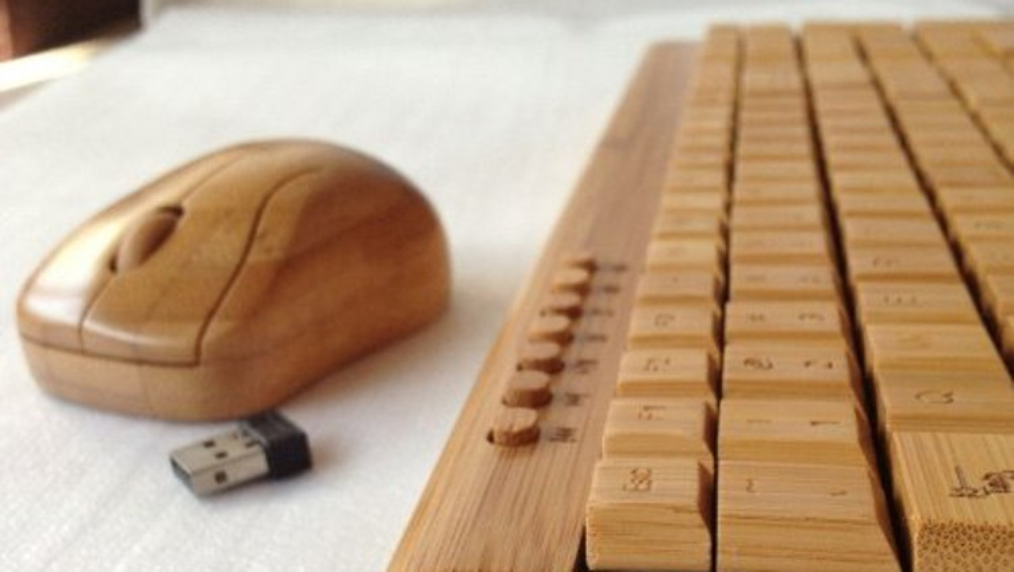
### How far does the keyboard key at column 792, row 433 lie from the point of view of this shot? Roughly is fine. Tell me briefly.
That's 8 inches.

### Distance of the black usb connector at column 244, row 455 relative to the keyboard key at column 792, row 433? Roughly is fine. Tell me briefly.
Just about 3 inches.

